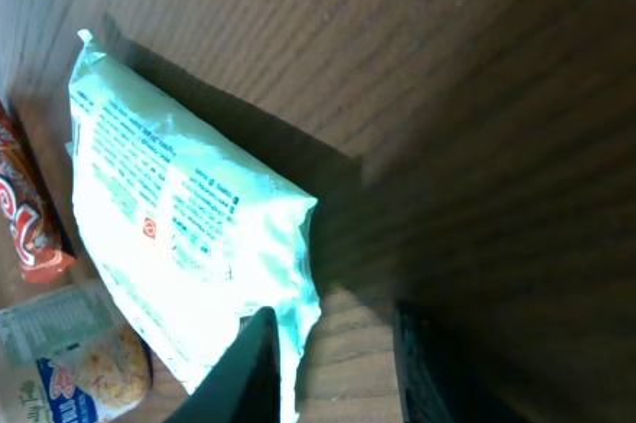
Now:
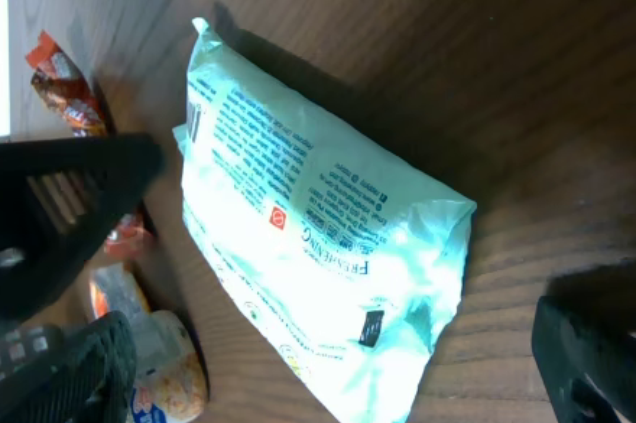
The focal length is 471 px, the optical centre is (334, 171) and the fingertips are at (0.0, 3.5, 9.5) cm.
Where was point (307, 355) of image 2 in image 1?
[187, 367]
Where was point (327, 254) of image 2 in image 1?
[192, 261]
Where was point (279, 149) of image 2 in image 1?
[147, 157]
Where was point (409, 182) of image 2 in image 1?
[258, 182]
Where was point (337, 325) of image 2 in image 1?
[211, 332]
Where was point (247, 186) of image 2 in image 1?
[123, 198]
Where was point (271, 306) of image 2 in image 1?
[154, 320]
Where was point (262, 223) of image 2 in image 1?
[137, 234]
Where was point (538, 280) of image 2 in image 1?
[389, 275]
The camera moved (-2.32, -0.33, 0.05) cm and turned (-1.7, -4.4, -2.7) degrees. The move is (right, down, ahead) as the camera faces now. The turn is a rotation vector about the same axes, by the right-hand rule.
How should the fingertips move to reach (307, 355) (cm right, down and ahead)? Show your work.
Same point in image 1: (187, 367)
Lens distortion: small
Corrected for the turn = (187, 367) rotated by (1.7, 4.4, 2.7) degrees = (219, 341)
Parallax in x = 219 - 307 = -88 px
Pixels from centre = 219 - 334 = -115 px
Depth = (focal length * move right - pixels from centre * move ahead) / parallax = (471 * (-2.32) - (-115) * 0.05) / (-88) = (-1092.72 - (-5.75)) / (-88) = -1086.97 / (-88) = 12.4 cm
Right of the camera = (x - centre x) * depth / focal length = (307 - 334) * 12.4 / 471 = -0.7 cm
Down from the camera = (y - centre y) * depth / focal length = (355 - 171) * 12.4 / 471 = 4.8 cm
From the fingertips = (right, down, depth) - fingertips = (-0.7, 4.8, 12.4) - (0.0, 3.5, 9.5) = (-0.7, 1.3, 2.9) cm
Is that point where the fingertips would close? no
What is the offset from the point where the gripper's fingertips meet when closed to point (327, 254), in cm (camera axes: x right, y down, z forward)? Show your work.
Same point in image 1: (192, 261)
Lens distortion: small
Corrected for the turn = (192, 261) rotated by (1.7, 4.4, 2.7) degrees = (228, 239)
Parallax in x = 228 - 327 = -99 px
Pixels from centre = 228 - 334 = -106 px
Depth = (focal length * move right - pixels from centre * move ahead) / parallax = (471 * (-2.32) - (-106) * 0.05) / (-99) = (-1092.72 - (-5.3)) / (-99) = -1087.42 / (-99) = 11.0 cm
Right of the camera = (x - centre x) * depth / focal length = (327 - 334) * 11.0 / 471 = -0.2 cm
Down from the camera = (y - centre y) * depth / focal length = (254 - 171) * 11.0 / 471 = 1.9 cm
From the fingertips = (right, down, depth) - fingertips = (-0.2, 1.9, 11.0) - (0.0, 3.5, 9.5) = (-0.2, -1.6, 1.5) cm
Is that point where the fingertips would close? no
